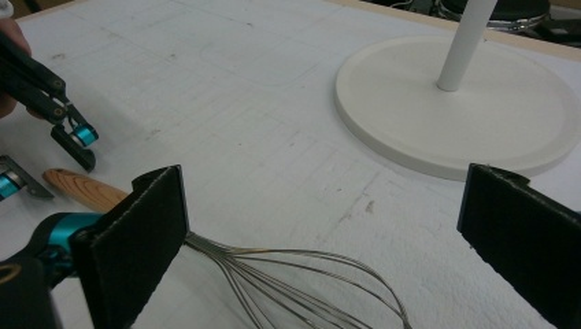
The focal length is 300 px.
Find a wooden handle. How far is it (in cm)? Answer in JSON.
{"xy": [91, 192], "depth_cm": 20.7}
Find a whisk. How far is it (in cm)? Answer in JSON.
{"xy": [255, 284], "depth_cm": 17.1}
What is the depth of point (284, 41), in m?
0.375
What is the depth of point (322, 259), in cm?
17.9
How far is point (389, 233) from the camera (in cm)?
18.8
